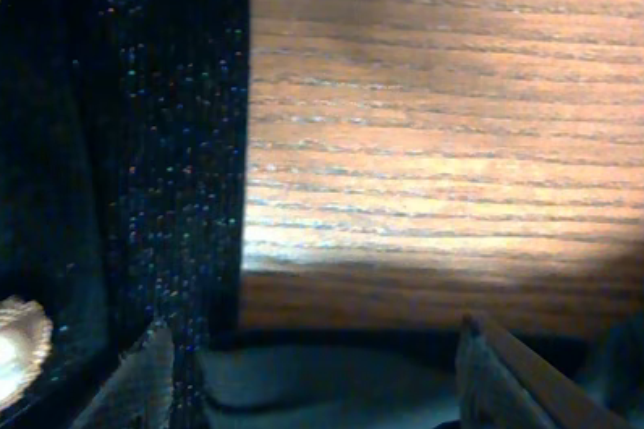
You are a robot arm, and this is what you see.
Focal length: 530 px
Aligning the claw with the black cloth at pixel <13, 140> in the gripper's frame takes 2.0 inches left and 1.3 inches up.
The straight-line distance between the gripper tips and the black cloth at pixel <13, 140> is 2.5 inches.
